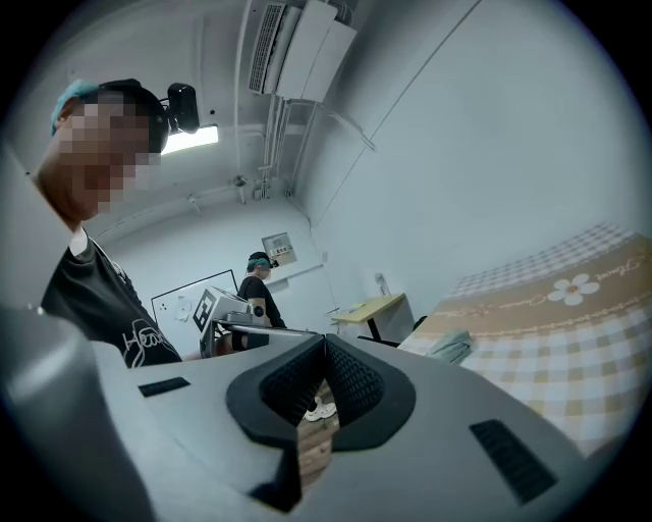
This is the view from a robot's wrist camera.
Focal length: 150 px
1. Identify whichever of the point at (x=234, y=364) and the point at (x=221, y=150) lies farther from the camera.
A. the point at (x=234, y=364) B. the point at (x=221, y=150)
B
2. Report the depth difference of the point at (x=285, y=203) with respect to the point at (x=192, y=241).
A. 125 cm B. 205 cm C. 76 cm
C
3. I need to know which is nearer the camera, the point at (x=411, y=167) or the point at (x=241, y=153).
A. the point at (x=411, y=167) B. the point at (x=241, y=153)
A
